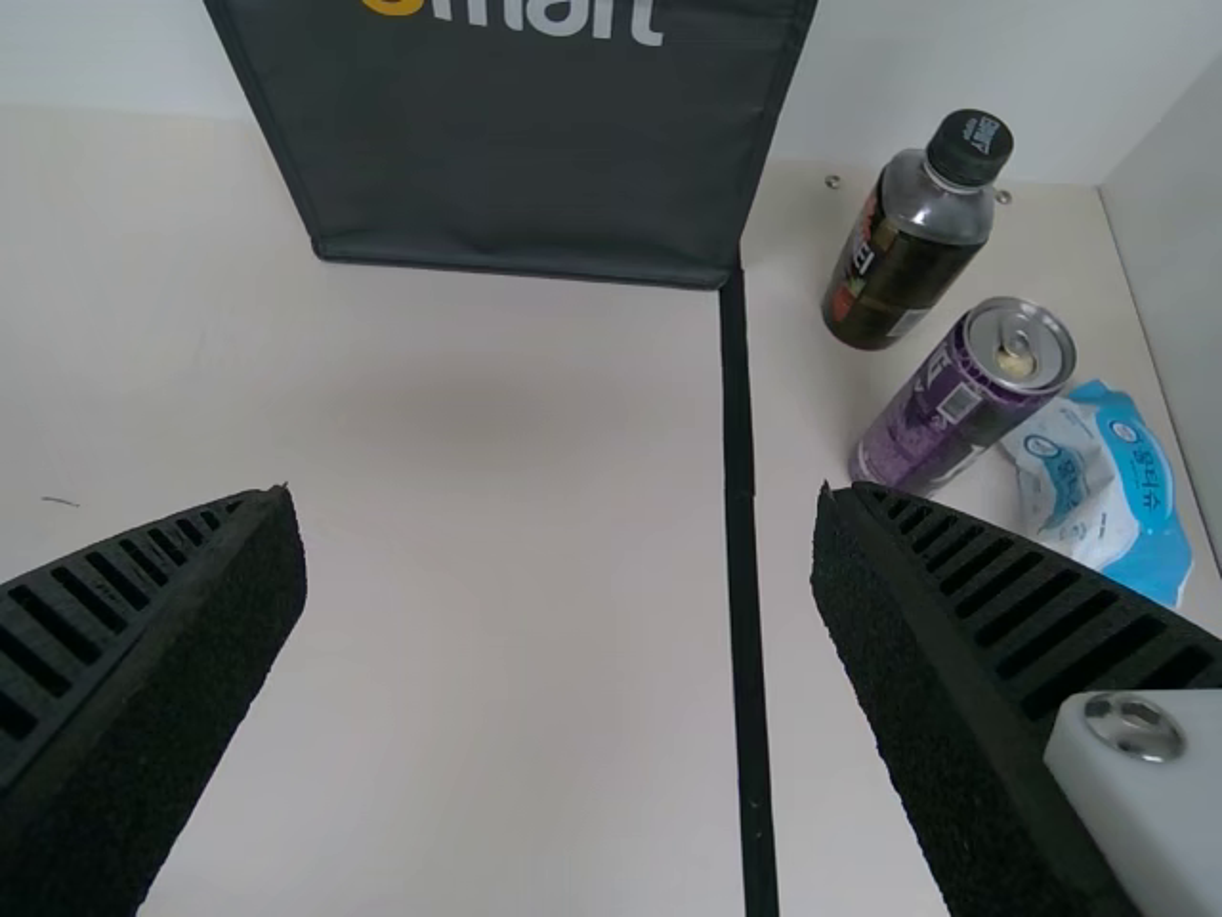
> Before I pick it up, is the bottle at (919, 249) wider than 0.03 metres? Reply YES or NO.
YES.
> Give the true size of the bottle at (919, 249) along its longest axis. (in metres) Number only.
0.164
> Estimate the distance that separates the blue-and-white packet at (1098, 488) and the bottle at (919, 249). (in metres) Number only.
0.171
